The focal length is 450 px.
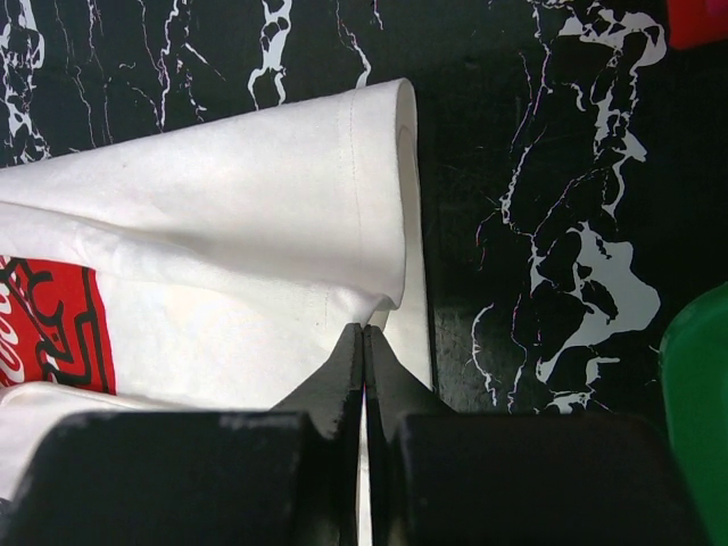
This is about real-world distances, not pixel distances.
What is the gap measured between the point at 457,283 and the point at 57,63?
0.274 meters

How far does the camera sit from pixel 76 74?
258 millimetres

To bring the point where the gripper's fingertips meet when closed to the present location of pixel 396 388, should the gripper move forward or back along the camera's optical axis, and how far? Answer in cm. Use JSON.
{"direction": "back", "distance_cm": 5.8}

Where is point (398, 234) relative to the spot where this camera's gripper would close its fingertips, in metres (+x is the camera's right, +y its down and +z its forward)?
(0.013, -0.035, 0.014)

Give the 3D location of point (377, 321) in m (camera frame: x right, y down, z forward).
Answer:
(0.003, 0.016, 0.166)

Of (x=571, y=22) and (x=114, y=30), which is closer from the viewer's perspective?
(x=571, y=22)

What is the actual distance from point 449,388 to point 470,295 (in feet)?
0.130

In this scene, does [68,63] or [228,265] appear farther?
[68,63]

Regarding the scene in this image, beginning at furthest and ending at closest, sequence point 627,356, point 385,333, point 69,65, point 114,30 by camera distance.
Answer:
point 69,65, point 114,30, point 385,333, point 627,356

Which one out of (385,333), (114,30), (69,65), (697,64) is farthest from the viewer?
(69,65)

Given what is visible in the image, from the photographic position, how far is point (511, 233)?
0.523ft

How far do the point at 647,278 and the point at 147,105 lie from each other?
24.5cm

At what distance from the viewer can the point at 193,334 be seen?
24.3 centimetres

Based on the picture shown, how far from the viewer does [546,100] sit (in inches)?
5.79

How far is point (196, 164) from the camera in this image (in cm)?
20.2

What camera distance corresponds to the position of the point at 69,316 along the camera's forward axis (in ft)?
0.984

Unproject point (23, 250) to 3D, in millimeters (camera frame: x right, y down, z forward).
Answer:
(-219, -17, 279)

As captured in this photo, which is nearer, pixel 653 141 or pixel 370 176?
pixel 653 141

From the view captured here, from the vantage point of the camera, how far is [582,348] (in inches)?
6.07

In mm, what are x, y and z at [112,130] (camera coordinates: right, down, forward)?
(-146, -84, 251)

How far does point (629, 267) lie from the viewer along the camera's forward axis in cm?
14.4

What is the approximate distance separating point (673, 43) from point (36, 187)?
315 millimetres

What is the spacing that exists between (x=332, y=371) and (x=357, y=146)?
0.300ft

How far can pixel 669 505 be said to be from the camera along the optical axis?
1.19 inches

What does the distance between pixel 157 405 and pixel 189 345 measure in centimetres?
5.0

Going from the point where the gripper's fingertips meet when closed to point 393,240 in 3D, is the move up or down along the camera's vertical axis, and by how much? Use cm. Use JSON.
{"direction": "up", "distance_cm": 3.3}

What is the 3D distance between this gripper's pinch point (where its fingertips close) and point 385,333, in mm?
39
